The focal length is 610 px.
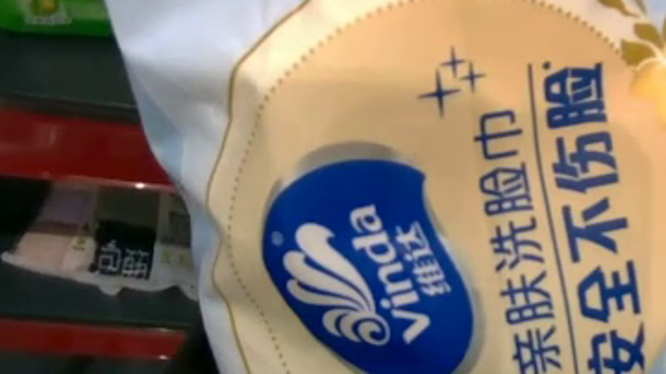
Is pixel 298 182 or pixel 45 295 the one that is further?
pixel 45 295

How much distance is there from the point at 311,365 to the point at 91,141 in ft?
1.018

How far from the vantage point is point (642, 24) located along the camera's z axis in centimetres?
6.2

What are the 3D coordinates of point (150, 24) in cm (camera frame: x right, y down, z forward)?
(-1.9, -1.7, 6.9)

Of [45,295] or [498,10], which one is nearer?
[498,10]

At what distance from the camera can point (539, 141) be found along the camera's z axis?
0.062 meters

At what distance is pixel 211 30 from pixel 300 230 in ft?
0.076

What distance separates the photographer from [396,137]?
0.204 feet

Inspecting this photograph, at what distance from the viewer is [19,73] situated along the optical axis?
35.4cm

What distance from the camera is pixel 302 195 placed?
0.213 feet

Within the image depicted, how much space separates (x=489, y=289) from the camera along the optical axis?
64 millimetres

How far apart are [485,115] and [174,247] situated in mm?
678

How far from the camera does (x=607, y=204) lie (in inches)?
2.44

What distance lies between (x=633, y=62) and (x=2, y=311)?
2.509 ft

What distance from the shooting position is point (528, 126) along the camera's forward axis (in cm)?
6.2

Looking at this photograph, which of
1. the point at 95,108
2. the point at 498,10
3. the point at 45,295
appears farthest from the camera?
the point at 45,295

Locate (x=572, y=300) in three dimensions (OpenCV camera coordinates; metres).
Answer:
(0.026, 0.012, 0.063)

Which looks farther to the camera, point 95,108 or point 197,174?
point 95,108

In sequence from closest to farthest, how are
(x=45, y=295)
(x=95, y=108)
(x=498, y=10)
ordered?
(x=498, y=10) < (x=95, y=108) < (x=45, y=295)

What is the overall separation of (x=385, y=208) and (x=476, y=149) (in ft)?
0.037

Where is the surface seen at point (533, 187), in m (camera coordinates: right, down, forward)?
(0.021, 0.000, 0.062)

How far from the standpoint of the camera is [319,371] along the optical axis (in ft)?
0.226
